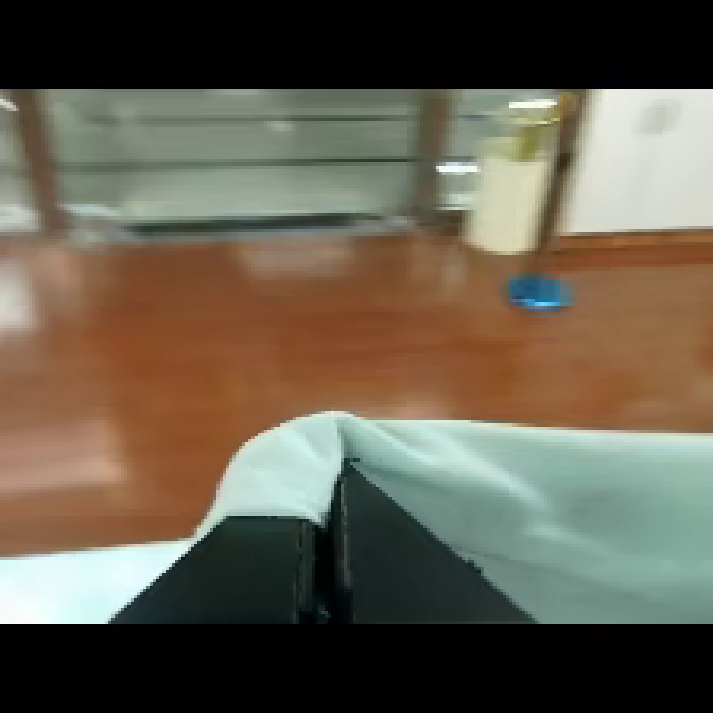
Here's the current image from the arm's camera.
[request] Which object lies further away from the lens, pixel (157, 386) or pixel (316, 265)?
[reply] pixel (316, 265)
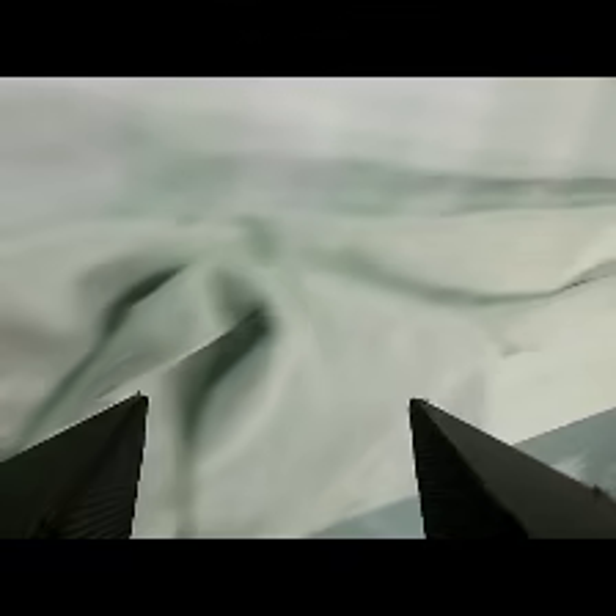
[request] Which object lies further away from the lens, pixel (554, 438) or pixel (496, 97)?
[reply] pixel (554, 438)
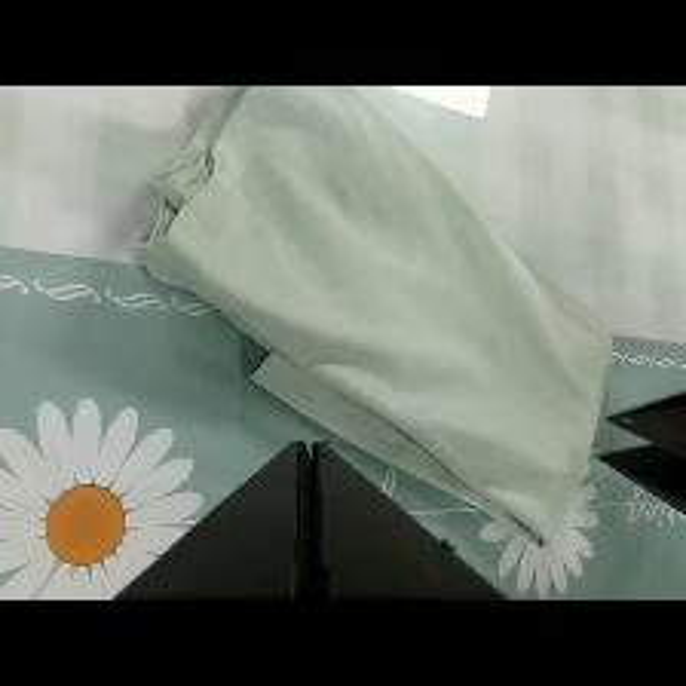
[request] Which object lies further away from the lens, pixel (313, 163) or pixel (96, 531)?
[reply] pixel (313, 163)
